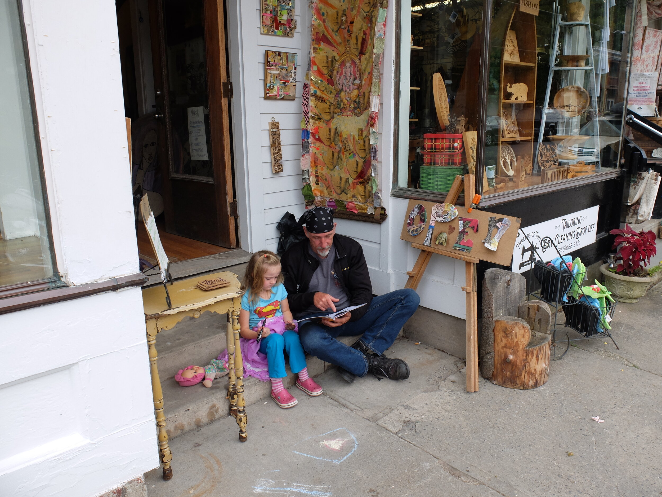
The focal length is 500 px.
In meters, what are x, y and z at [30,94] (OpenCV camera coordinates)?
(-1.07, -0.55, 1.77)

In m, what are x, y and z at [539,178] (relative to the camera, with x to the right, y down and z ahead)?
(1.73, -0.58, 4.11)

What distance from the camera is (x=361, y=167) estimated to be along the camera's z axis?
155 inches

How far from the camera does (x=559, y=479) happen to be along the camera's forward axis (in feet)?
7.82

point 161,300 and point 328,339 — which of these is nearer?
point 161,300

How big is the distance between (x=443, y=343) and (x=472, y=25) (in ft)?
7.42

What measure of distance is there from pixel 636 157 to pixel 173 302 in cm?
504

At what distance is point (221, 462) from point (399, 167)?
2381 millimetres

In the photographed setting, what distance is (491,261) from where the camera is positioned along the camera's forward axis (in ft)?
10.4

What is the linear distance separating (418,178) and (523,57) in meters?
1.41

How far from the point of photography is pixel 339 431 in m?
2.75

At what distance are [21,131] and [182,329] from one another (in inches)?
70.9

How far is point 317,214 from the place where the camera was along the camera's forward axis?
3.22 metres

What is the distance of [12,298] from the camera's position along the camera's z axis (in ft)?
5.78

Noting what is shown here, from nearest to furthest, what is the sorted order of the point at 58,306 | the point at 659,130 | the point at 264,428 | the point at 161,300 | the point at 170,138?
1. the point at 58,306
2. the point at 161,300
3. the point at 264,428
4. the point at 170,138
5. the point at 659,130

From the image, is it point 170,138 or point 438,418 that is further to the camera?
point 170,138

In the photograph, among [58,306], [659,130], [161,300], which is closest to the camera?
[58,306]

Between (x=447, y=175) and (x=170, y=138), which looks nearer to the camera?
(x=447, y=175)

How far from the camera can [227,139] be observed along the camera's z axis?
13.4ft

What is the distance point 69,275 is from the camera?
1897 millimetres

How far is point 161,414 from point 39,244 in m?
0.95

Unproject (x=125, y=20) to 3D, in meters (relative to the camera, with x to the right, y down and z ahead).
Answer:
(-2.41, -2.66, 5.79)

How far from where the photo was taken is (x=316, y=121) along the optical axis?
412 cm
